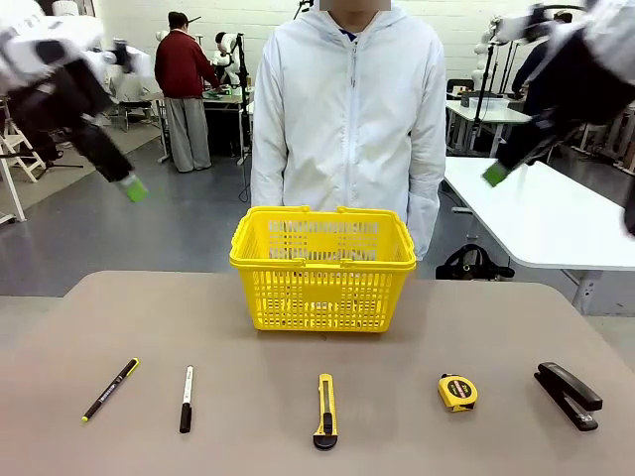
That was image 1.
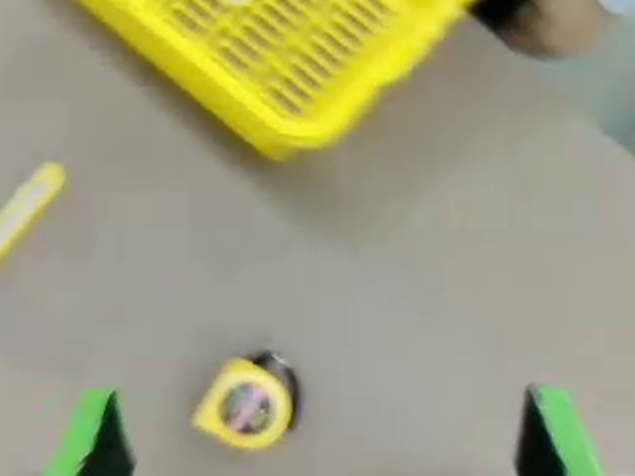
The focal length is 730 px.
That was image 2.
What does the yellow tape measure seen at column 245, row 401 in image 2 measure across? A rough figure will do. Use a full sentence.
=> Side to side, the width of the yellow tape measure seen at column 245, row 401 in image 2 is about 6cm.
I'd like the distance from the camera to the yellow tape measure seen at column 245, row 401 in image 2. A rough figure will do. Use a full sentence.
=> The distance between the lens and the yellow tape measure seen at column 245, row 401 in image 2 is 50cm.
